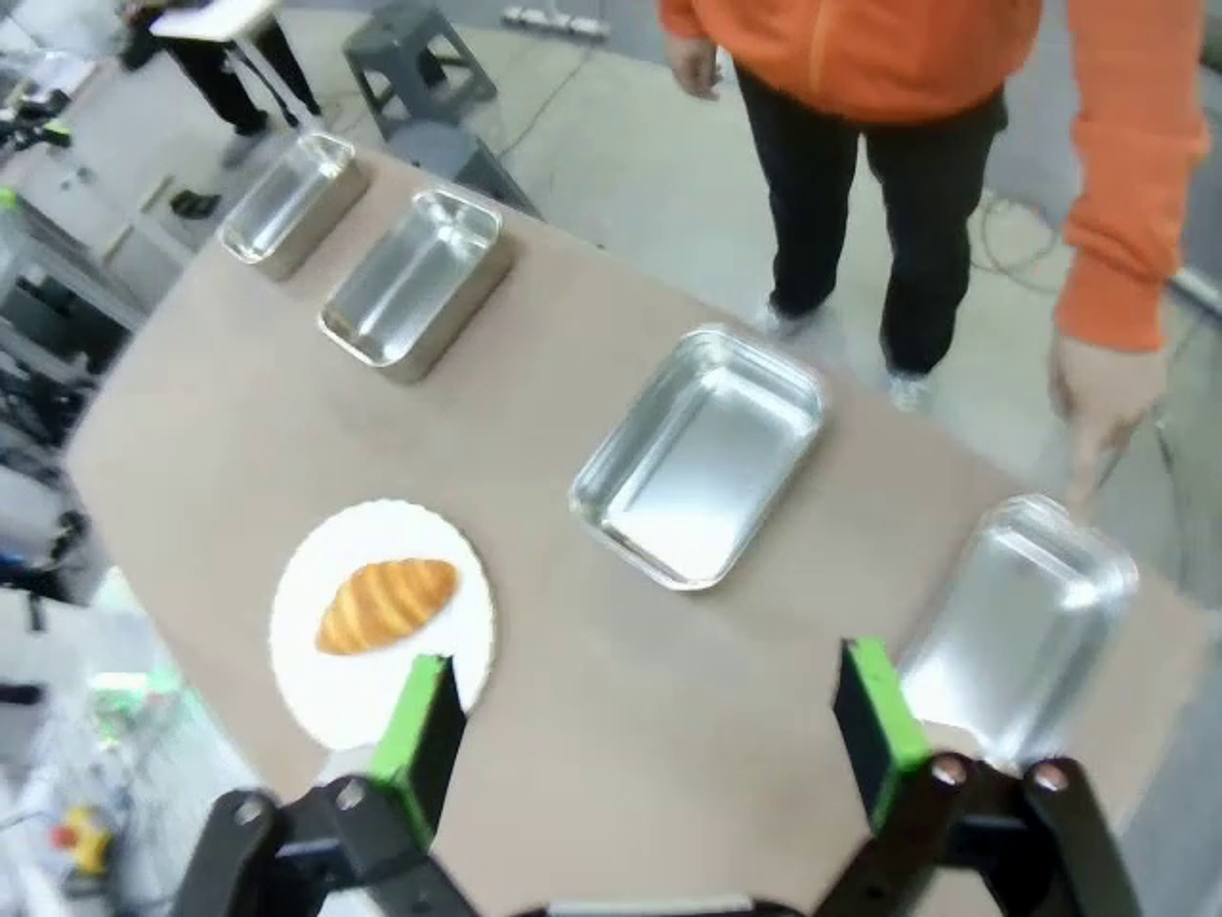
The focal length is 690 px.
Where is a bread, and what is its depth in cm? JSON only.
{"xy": [390, 602], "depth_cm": 52.0}
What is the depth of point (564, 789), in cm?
48.7
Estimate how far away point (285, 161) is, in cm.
74.5
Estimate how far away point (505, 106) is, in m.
2.098
